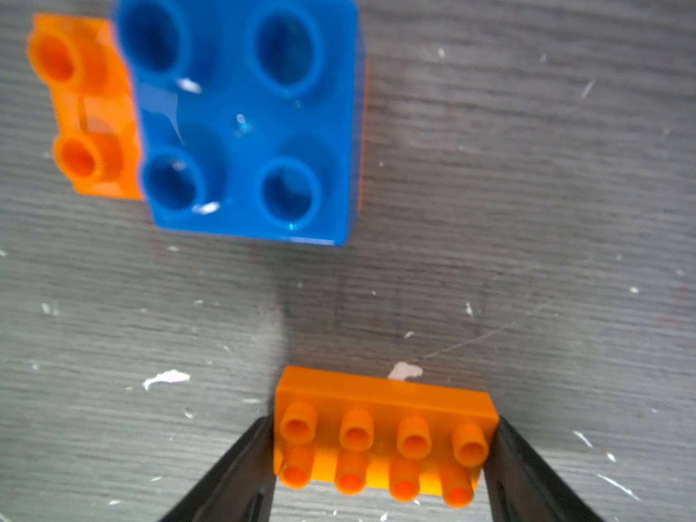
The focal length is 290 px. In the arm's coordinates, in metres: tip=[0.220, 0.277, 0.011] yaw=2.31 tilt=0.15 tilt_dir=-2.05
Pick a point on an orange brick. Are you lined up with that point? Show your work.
Orange brick: pixel (402, 437)
Going straight down, the gripper lands at: (393, 429)
Error right in the picture ≈ 0.004 m
Error up in the picture ≈ 0.010 m (measured parallel to the ground, though from here the point appears below the landing spot)
Picture right, in the arm's axes = (cos(yaw), sin(yaw)) = (cos(2.31), sin(2.31)) = (-0.674, 0.739)
Picture up, in the arm's axes = (-sin(yaw), cos(yaw)) = (-0.739, -0.674)
Move = error right × picture right + error up × picture up = 0.004 × (-0.674, 0.739) + 0.010 × (-0.739, -0.674) = (-0.010, -0.004) m
Target = tip + move = (0.220, 0.277) + (-0.010, -0.004) = (0.210, 0.273) m
Length of the move = √((-0.010)² + (-0.004)²) = 0.011 m
Lined up (within 0.02 m)? 0.011 < 0.02, so yes
